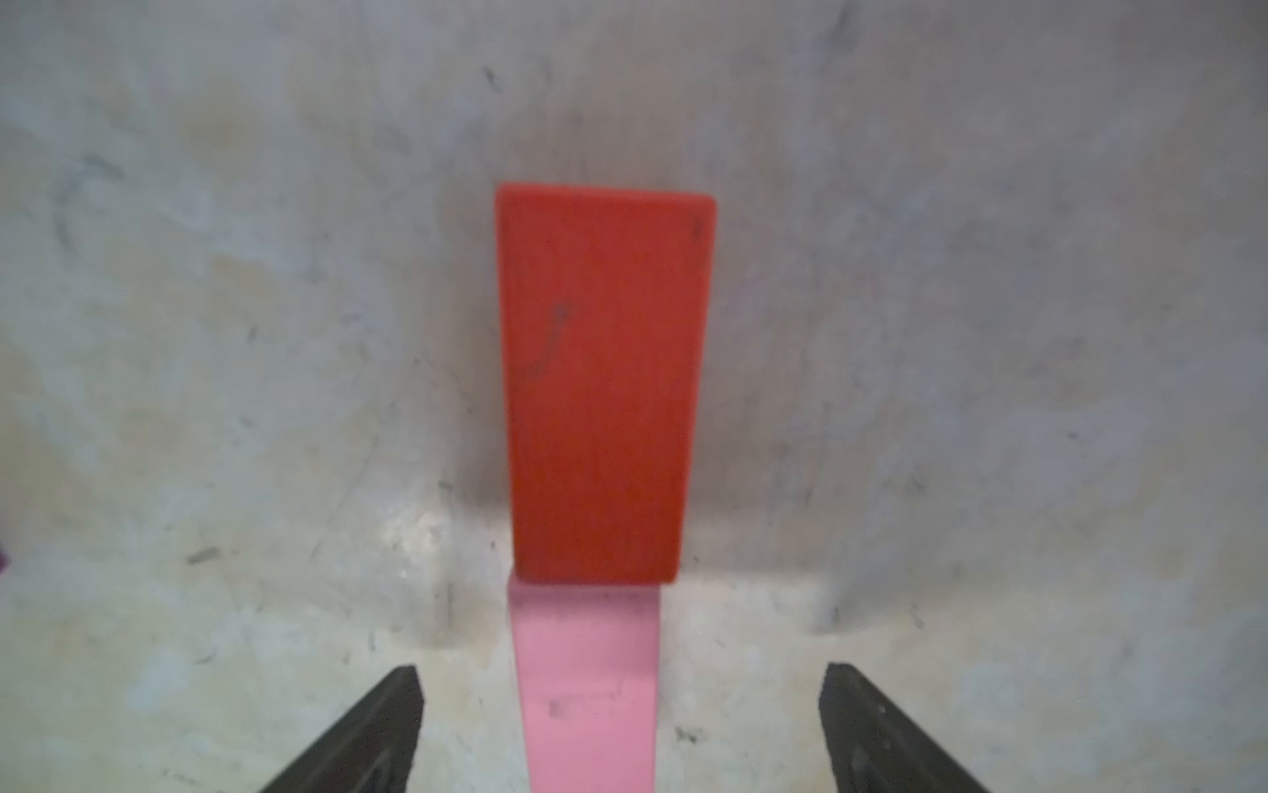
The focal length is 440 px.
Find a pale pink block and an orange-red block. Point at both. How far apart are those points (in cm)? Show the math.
Pale pink block: pixel (588, 632), depth ≈ 8.3 cm
Orange-red block: pixel (596, 499), depth ≈ 7.3 cm
Difference in the image plane ≈ 2.5 cm
Depth difference = 8.3 - 7.3 = 1.0 cm
Distance = sqrt(difference in the image plane^2 + depth difference^2) = sqrt(2.5^2 + 1.0^2) = 2.7 cm
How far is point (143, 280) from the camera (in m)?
0.072
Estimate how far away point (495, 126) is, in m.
0.066
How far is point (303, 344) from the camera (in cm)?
7.6
